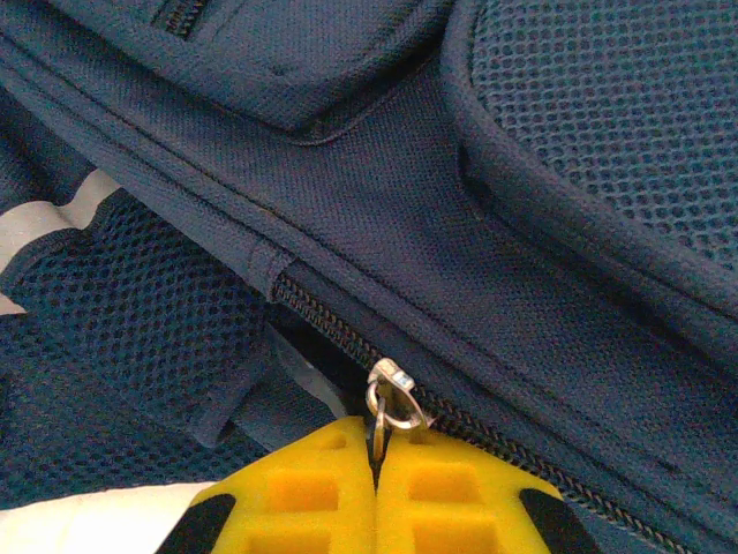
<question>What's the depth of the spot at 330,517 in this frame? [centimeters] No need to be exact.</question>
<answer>~6 centimeters</answer>
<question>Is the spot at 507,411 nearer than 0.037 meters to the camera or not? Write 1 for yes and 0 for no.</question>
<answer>0</answer>
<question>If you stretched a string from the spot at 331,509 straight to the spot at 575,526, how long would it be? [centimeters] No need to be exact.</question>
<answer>~3 centimeters</answer>
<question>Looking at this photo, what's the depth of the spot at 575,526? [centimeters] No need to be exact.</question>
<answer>~6 centimeters</answer>
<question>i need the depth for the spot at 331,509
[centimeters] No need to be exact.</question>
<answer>~6 centimeters</answer>
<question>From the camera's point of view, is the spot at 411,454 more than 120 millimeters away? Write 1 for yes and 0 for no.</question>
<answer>0</answer>
